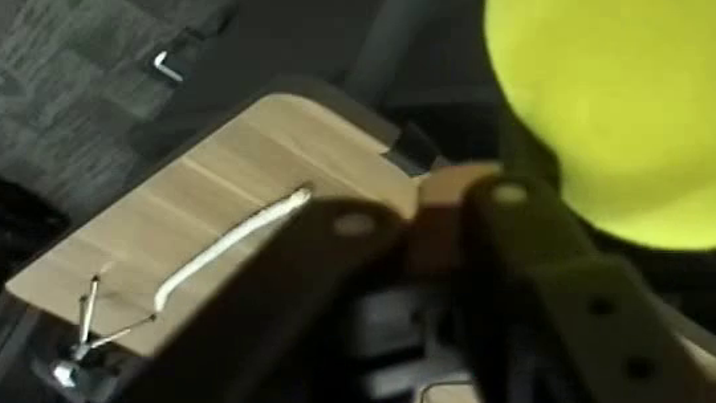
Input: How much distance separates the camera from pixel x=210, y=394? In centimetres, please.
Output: Estimated at 9.5 centimetres.
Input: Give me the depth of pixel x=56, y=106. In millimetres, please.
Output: It's roughly 2935 millimetres from the lens.
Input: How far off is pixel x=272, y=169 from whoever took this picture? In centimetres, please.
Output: Approximately 116.8 centimetres.
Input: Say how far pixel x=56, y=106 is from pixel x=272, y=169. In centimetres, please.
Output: 193.4 centimetres or so.
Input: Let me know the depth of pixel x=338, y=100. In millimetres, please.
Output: 1022 millimetres.
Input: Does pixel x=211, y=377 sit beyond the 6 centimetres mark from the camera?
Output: yes
